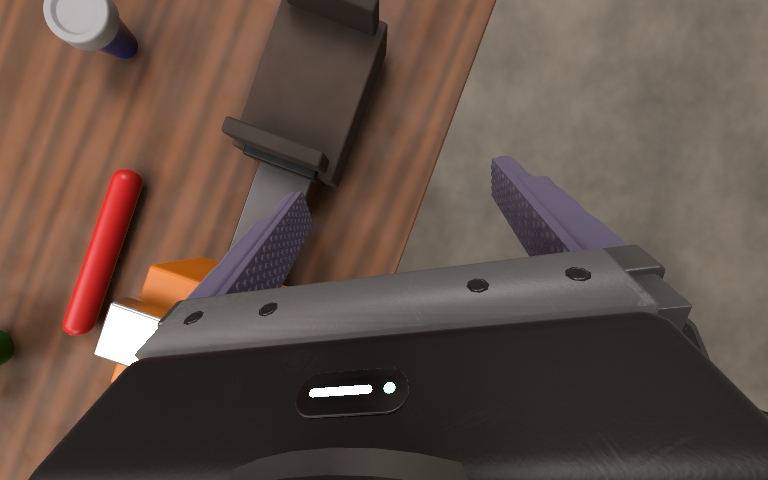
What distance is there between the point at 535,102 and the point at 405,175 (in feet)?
3.36

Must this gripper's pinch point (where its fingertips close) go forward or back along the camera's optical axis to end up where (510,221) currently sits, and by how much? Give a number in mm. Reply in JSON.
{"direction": "back", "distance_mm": 36}

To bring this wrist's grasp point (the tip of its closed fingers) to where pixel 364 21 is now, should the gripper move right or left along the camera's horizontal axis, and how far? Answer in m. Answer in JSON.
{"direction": "left", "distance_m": 0.019}

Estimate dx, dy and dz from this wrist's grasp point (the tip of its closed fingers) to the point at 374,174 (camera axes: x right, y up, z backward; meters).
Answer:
(-0.015, 0.023, -0.054)

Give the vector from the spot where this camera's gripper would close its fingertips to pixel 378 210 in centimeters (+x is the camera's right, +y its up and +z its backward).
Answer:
(-1.2, -0.5, -5.5)

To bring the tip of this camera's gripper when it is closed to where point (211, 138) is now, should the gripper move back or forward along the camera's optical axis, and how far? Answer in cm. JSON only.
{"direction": "forward", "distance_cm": 5.0}

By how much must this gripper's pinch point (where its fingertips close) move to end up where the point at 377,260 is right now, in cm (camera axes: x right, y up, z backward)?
(-1.2, -4.4, -5.6)

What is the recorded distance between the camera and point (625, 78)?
103.6cm

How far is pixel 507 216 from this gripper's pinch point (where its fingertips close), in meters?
0.07

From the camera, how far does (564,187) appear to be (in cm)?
104.6

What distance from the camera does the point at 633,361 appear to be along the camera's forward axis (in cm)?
4.6

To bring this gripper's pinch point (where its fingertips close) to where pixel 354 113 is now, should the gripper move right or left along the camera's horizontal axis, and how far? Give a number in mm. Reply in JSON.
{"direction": "left", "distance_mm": 27}

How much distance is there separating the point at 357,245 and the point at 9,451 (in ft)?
1.04

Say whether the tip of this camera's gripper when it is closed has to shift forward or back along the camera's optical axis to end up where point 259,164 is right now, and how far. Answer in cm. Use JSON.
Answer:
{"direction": "forward", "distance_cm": 3.0}

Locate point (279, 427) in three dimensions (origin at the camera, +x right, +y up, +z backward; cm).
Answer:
(-1.6, -3.0, -4.8)

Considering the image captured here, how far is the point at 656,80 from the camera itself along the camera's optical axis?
1.04 m

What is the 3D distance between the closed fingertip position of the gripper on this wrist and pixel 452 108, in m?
0.10

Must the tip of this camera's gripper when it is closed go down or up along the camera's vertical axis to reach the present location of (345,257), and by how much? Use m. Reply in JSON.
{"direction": "down", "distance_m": 0.041}

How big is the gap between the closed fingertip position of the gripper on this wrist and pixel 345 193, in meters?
0.07

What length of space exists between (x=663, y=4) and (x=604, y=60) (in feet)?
0.89
